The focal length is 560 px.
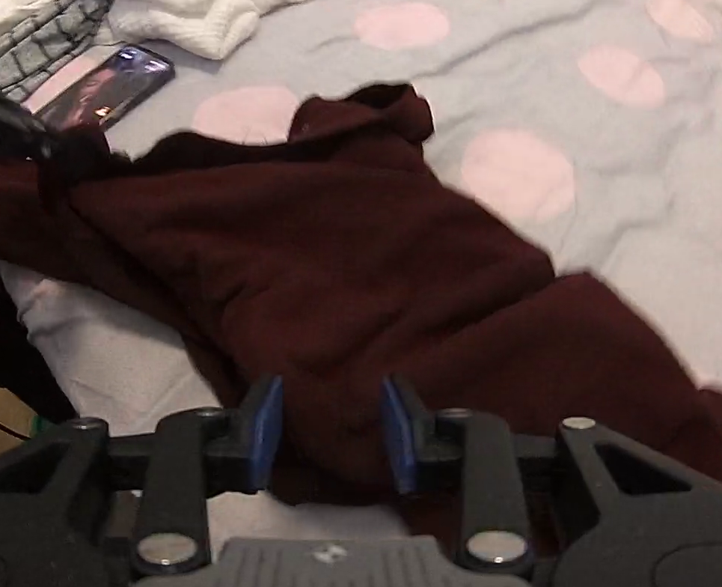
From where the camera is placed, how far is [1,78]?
0.391 metres

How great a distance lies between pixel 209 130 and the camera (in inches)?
14.30

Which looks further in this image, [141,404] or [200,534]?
[141,404]

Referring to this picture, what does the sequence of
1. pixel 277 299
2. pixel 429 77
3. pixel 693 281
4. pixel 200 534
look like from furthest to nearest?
pixel 429 77
pixel 693 281
pixel 277 299
pixel 200 534

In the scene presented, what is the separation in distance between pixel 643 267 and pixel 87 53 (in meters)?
0.470

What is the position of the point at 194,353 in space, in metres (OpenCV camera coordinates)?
(-0.084, 0.031, 0.276)

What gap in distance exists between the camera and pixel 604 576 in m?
0.053

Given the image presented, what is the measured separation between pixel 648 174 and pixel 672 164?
26 millimetres

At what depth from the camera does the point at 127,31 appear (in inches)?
16.32

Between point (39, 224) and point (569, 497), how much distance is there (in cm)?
31.8

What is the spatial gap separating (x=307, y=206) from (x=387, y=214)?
4.0cm

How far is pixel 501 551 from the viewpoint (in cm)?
5.9

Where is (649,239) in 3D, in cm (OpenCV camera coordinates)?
(17.8, -3.0, 31.4)

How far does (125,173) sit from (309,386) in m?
0.161

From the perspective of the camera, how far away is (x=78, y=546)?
2.13 inches

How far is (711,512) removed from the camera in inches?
2.35

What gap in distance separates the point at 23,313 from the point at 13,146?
0.130m

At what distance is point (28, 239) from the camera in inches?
11.85

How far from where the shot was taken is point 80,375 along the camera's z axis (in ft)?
0.917

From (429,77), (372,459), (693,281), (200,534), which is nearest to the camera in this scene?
(200,534)

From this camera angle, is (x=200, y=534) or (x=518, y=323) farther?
(x=518, y=323)

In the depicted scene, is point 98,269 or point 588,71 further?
point 588,71

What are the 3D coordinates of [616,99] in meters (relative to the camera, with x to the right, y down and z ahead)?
(0.194, -0.142, 0.373)
